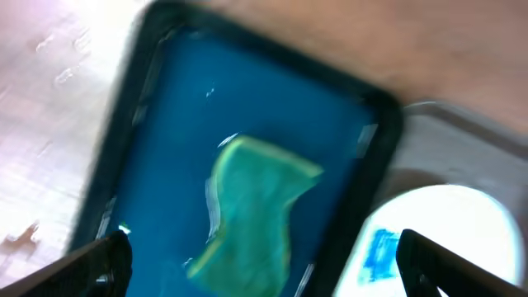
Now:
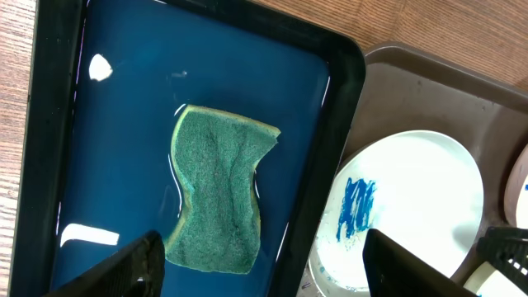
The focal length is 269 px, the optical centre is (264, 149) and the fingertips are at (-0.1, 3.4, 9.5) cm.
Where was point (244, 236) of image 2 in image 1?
[271, 269]
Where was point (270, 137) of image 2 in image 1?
[309, 177]
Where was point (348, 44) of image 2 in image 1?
[388, 99]
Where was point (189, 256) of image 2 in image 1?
[216, 282]
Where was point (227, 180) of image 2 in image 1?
[264, 213]
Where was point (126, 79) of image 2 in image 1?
[186, 106]
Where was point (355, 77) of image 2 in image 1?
[393, 130]
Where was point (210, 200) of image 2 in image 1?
[244, 230]
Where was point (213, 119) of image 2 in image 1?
[259, 152]
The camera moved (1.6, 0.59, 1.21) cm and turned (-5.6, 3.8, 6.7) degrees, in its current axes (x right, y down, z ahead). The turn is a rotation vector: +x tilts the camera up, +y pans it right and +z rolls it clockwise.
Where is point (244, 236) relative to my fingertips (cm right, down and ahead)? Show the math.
Match in image 1: (271, 269)
Lens distortion: small
Without the rotation = (271, 269) rotated by (5.6, -3.8, -6.7) degrees = (265, 238)
Parallax in x = 265 − 244 = 21 px
Pixels from centre = 265 − 264 = 1 px
Depth = (focal length × move right − pixels from centre × move ahead) ÷ parallax = (269 × 1.6 − 1 × 1.21) ÷ 21 = (430.4 − 1.21) ÷ 21 = 429.19 ÷ 21 = 20.4 cm
Right of the camera = (x − centre x) × depth ÷ focal length = (244 − 264) × 20.4 ÷ 269 = -1.5 cm
Down from the camera = (y − centre y) × depth ÷ focal length = (236 − 149) × 20.4 ÷ 269 = 6.6 cm
From the fingertips = (right, down, depth) − fingertips = (-1.5, 6.6, 20.4) − (-0.1, 3.4, 9.5) = (-1.4, 3.2, 10.9) cm
Between the fingers? no
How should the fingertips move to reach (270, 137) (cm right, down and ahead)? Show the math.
Match in image 1: (309, 177)
Lens distortion: small
Without the rotation = (309, 177) rotated by (5.6, -3.8, -6.7) degrees = (292, 146)
Parallax in x = 292 − 270 = 22 px
Pixels from centre = 292 − 264 = 28 px
Depth = (focal length × move right − pixels from centre × move ahead) ÷ parallax = (269 × 1.6 − 28 × 1.21) ÷ 22 = (430.4 − 33.88) ÷ 22 = 396.52 ÷ 22 = 18.0 cm
Right of the camera = (x − centre x) × depth ÷ focal length = (270 − 264) × 18.0 ÷ 269 = 0.4 cm
Down from the camera = (y − centre y) × depth ÷ focal length = (137 − 149) × 18.0 ÷ 269 = -0.8 cm
From the fingertips = (right, down, depth) − fingertips = (0.4, -0.8, 18.0) − (-0.1, 3.4, 9.5) = (0.5, -4.2, 8.5) cm
Between the fingers? no
